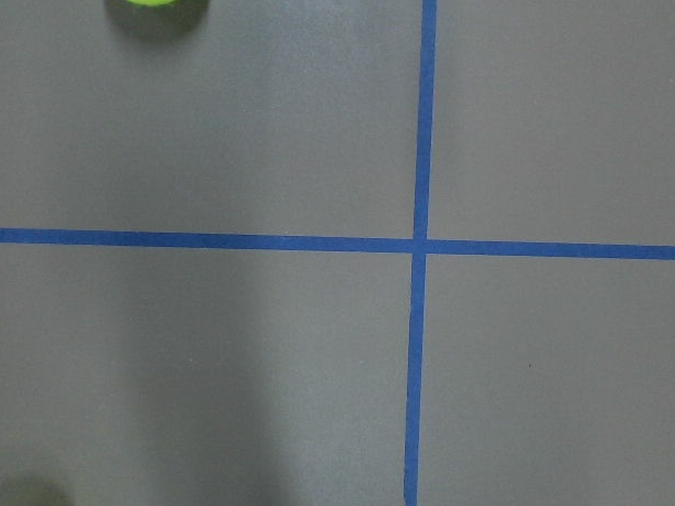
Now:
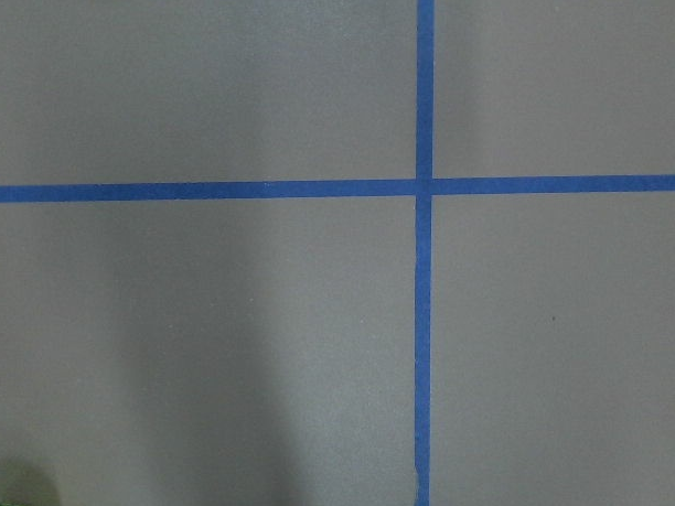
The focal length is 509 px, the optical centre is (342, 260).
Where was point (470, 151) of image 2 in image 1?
[460, 217]
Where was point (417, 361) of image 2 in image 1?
[408, 399]
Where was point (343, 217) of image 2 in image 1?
[348, 270]
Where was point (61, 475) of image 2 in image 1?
[80, 494]
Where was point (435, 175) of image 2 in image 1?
[429, 237]
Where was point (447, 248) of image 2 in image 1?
[438, 300]
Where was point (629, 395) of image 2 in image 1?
[596, 437]
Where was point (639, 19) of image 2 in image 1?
[605, 113]
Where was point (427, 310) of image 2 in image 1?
[419, 354]
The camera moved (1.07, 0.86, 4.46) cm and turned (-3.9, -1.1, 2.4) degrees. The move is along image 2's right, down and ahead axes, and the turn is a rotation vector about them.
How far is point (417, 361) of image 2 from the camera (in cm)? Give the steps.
In image 1: (408, 399)
Lens distortion: small
Without the rotation = (408, 399) rotated by (3.9, 1.1, -2.4) degrees = (422, 360)
Shift in x = 422 - 417 = 5 px, too small to triangulate
Depth by eye ≈ 32.8 cm
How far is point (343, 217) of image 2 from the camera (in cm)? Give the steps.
In image 1: (348, 270)
Lens distortion: small
Without the rotation = (348, 270) rotated by (3.9, 1.1, -2.4) degrees = (357, 235)
Shift in y = 235 - 217 = 18 px
Pixels from centre = 235 - 260 = -25 px
Depth = (focal length · move down - pixels from centre · move ahead) / shift = (509 · 0.86 - (-25) · 4.46) / 18 = (437.74 - (-111.5)) / 18 = 549.24 / 18 = 30.5 cm
